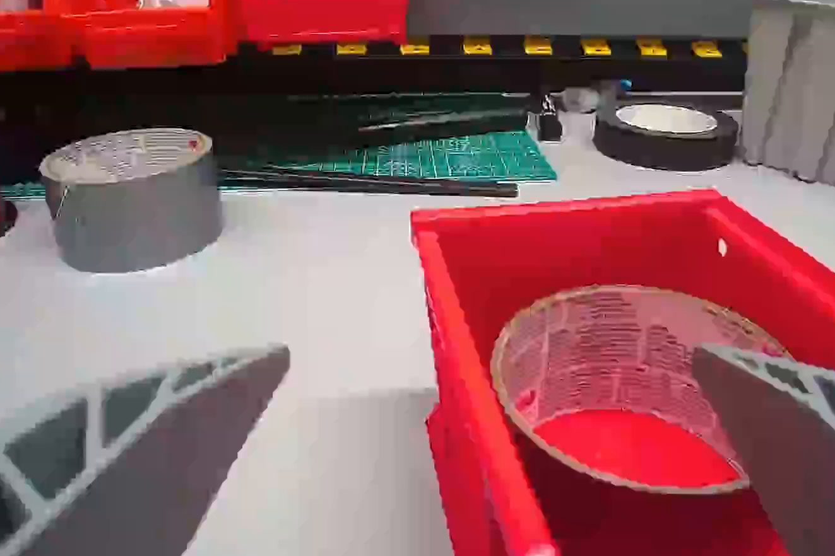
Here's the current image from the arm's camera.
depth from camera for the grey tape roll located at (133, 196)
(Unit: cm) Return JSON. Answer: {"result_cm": 28.2}
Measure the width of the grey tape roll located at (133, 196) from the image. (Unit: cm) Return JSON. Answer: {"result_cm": 8.2}
